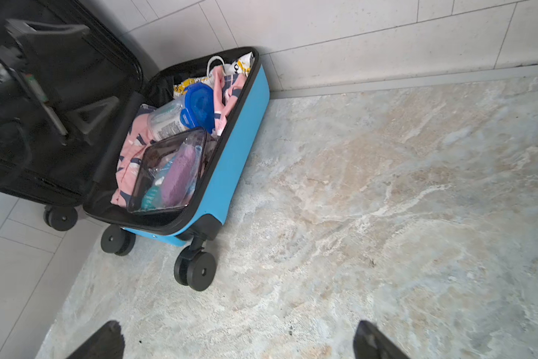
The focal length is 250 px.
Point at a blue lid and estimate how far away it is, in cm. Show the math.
Position in the image: (196, 105)
Opposite edges: (195, 127), (205, 84)
Size in pixels = √((205 - 195)² + (127 - 84)²) = 44 px
Real size ≈ 7.9 cm
Depth = focal length · real size / size in pixels = 250 · 7.9 / 44 = 44.9 cm
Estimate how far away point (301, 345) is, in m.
0.322
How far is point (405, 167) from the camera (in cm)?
35.1
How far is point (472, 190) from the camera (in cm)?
30.3
